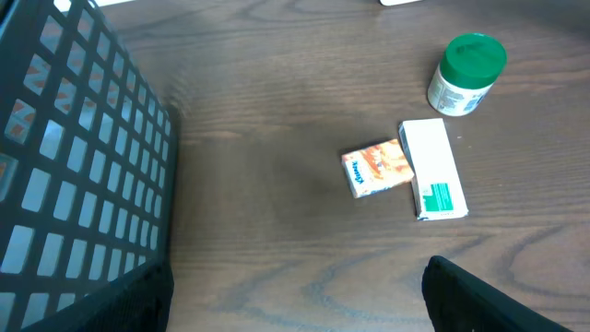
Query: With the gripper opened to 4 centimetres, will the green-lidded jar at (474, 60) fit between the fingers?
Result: No.
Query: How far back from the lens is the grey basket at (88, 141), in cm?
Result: 23.7 centimetres from the camera.
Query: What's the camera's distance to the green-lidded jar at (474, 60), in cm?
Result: About 33.9 centimetres.
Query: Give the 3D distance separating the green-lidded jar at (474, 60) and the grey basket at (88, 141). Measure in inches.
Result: Around 15.6 inches.
